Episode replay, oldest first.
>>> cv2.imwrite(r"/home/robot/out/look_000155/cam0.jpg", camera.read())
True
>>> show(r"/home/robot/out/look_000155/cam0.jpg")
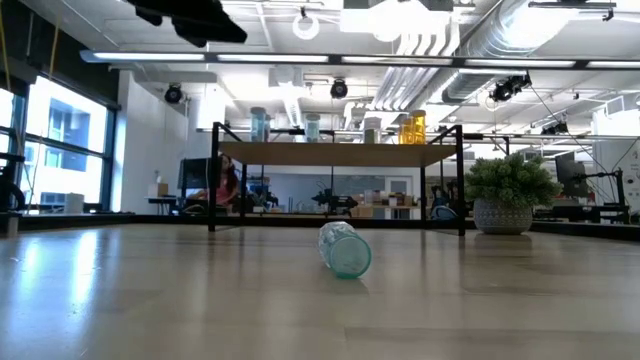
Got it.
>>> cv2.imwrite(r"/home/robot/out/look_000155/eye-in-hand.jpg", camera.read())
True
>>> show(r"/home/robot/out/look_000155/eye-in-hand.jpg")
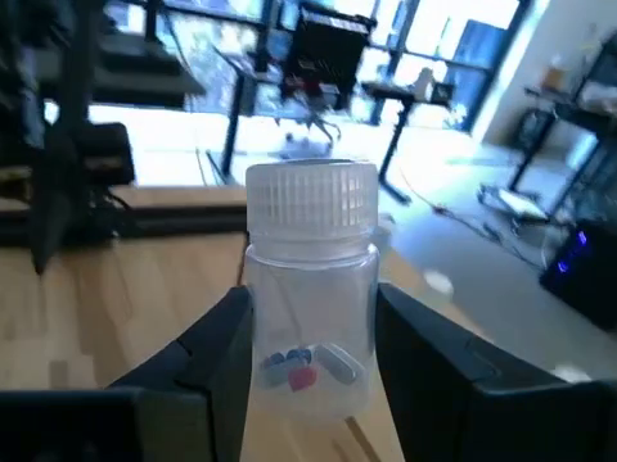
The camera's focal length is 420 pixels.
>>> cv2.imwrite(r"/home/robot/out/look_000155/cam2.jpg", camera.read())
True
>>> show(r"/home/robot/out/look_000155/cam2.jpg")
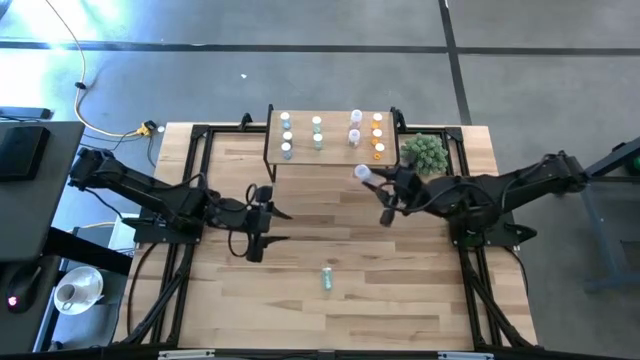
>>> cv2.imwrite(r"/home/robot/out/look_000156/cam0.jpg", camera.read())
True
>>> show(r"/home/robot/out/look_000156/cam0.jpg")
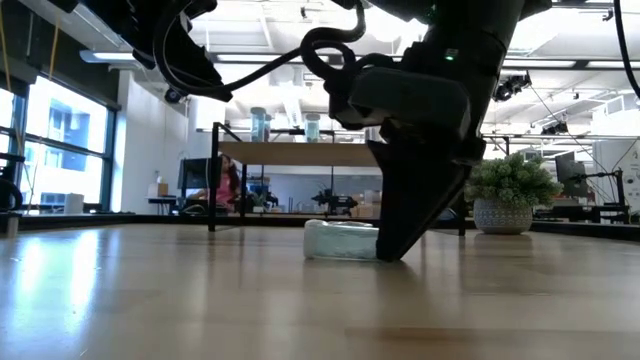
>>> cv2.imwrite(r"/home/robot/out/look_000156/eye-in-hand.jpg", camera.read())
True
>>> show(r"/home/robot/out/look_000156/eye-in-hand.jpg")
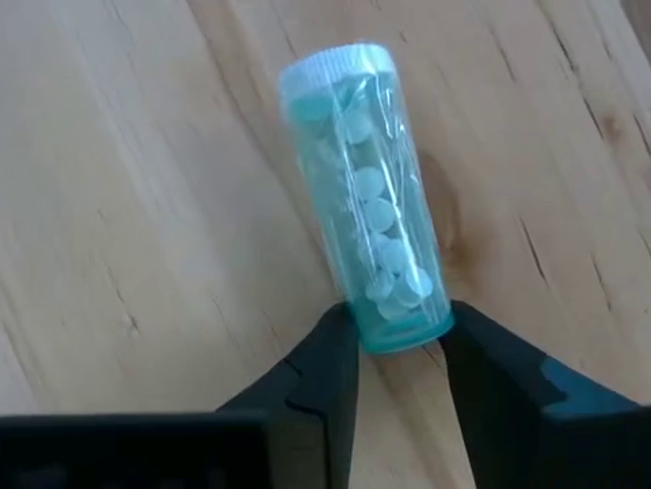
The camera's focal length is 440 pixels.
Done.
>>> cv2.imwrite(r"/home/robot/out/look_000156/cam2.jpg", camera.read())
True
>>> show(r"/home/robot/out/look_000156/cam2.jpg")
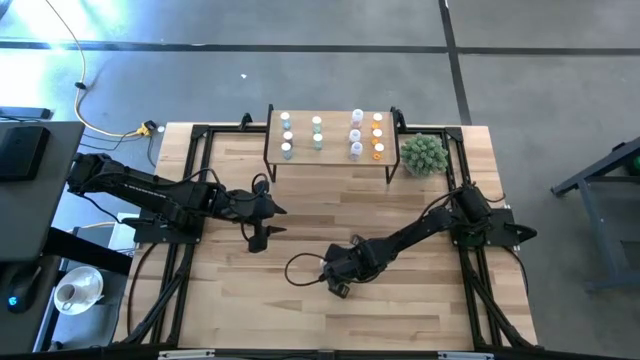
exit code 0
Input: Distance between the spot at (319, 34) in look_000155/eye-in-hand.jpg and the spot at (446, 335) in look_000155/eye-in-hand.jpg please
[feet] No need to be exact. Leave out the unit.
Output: 8
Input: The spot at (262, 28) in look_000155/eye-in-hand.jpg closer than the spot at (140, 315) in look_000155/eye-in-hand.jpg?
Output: No
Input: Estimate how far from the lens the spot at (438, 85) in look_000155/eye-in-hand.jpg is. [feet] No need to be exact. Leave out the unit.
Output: 10
